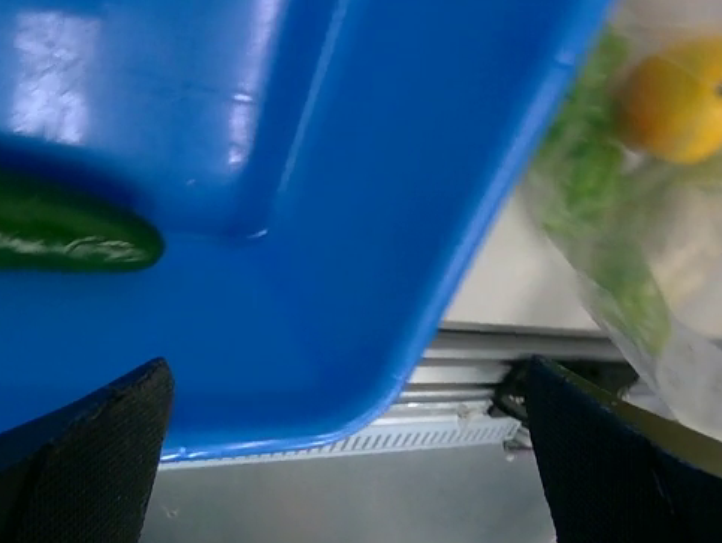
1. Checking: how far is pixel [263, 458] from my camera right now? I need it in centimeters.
47.5 cm.
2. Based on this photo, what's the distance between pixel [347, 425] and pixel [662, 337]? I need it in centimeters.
20.5 cm.
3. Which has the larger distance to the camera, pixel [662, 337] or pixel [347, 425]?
Pixel [662, 337].
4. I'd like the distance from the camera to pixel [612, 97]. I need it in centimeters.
33.6 cm.
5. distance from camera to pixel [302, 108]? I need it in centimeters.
30.8 cm.
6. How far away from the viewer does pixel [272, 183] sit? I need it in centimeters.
32.8 cm.
